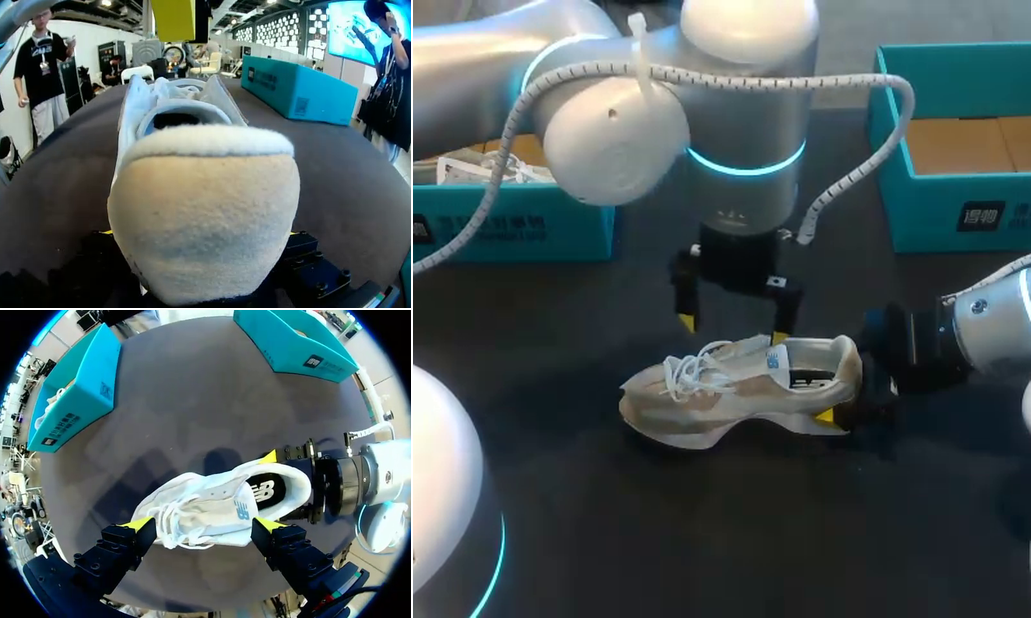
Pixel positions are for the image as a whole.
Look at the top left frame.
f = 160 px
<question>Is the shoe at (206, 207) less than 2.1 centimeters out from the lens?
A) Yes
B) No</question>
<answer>B) No</answer>
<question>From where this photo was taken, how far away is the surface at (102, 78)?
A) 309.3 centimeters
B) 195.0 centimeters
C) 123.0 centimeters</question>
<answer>A) 309.3 centimeters</answer>
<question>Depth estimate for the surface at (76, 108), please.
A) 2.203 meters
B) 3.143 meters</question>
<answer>A) 2.203 meters</answer>
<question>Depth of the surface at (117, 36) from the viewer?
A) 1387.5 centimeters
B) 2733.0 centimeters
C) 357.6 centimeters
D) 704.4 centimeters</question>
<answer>C) 357.6 centimeters</answer>
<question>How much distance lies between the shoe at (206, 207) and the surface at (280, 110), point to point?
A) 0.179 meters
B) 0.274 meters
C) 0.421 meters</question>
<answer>C) 0.421 meters</answer>
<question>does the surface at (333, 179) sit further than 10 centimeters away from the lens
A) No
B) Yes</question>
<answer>B) Yes</answer>
